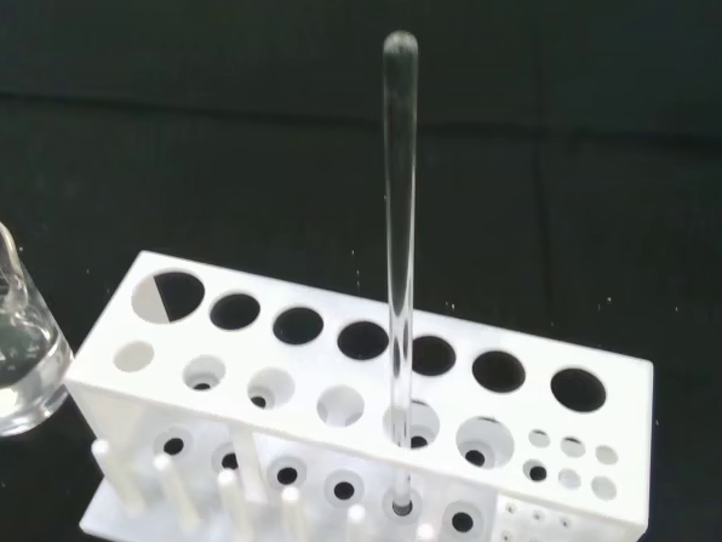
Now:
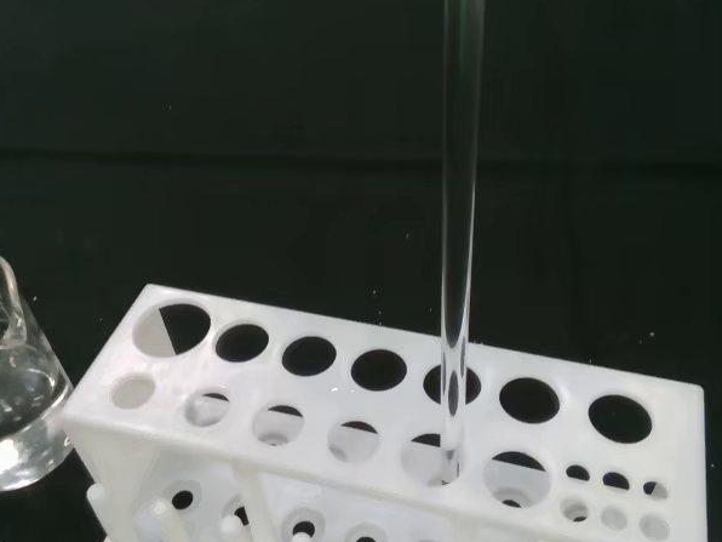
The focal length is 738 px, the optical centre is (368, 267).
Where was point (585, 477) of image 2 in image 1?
[546, 441]
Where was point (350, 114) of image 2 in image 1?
[330, 65]
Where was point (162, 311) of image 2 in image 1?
[157, 278]
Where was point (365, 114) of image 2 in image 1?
[345, 66]
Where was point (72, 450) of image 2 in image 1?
[67, 398]
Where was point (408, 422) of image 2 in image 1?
[390, 390]
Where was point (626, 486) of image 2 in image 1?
[581, 451]
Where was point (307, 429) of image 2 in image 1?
[296, 395]
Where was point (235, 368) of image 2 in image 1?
[229, 336]
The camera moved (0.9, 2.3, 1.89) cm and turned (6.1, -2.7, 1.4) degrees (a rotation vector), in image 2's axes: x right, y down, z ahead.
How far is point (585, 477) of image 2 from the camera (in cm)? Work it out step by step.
In image 1: (546, 441)
Lens distortion: small
Corrected for the turn = (546, 441) rotated by (-6.1, 2.7, -1.4) degrees = (595, 524)
Parallax in y = 524 - 477 = 47 px
Pixels from centre = 524 - 267 = 257 px
Depth = (focal length · move down - pixels from centre · move ahead) / parallax = (738 · 2.3 - 257 · 1.89) / 47 = (1697.4 - 485.73) / 47 = 1211.67 / 47 = 25.8 cm
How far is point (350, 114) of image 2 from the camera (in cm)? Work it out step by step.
In image 1: (330, 65)
Lens distortion: small
Corrected for the turn = (330, 65) rotated by (-6.1, 2.7, -1.4) degrees = (361, 148)
Parallax in y = 148 - 114 = 34 px
Pixels from centre = 148 - 267 = -119 px
Depth = (focal length · move down - pixels from centre · move ahead) / parallax = (738 · 2.3 - (-119) · 1.89) / 34 = (1697.4 - (-224.91)) / 34 = 1922.31 / 34 = 56.5 cm
